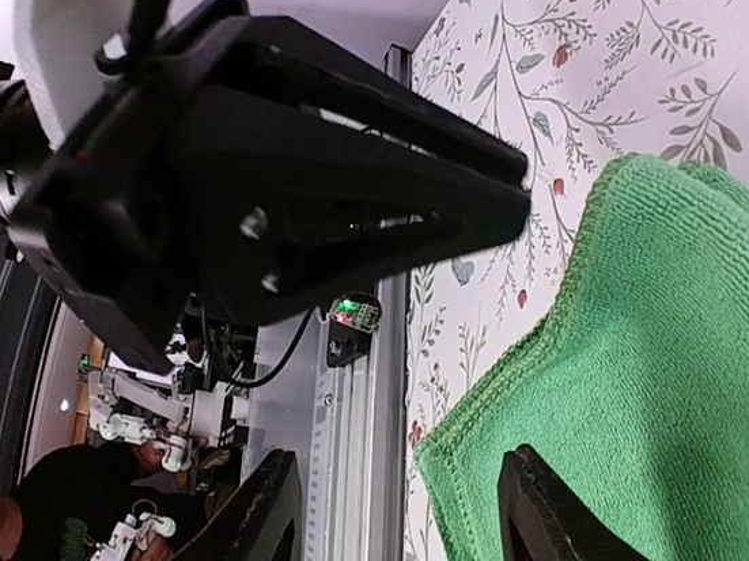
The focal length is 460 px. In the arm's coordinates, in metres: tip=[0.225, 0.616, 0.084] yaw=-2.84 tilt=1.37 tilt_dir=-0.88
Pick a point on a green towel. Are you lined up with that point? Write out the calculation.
Green towel: pixel (668, 385)
Going straight down, the gripper lands at: (574, 470)
Gap right in the image ≈ 0.038 m
Gap up in the image ≈ 0.012 m
Image right, in the arm's axes = (cos(yaw), sin(yaw)) = (cos(-2.84), sin(-2.84)) = (-0.955, -0.297)
Image up, in the arm's axes = (-sin(yaw), cos(yaw)) = (0.297, -0.955)
Move = gap right × image right + gap up × image up = 0.038 × (-0.955, -0.297) + 0.012 × (0.297, -0.955) = (-0.033, -0.023) m
Target = tip + move = (0.225, 0.616) + (-0.033, -0.023) = (0.192, 0.593) m
Distance to move = √((-0.033)² + (-0.023)²) = 0.040 m
Lined up (within 0.02 m)? 0.040 ≥ 0.02, so no
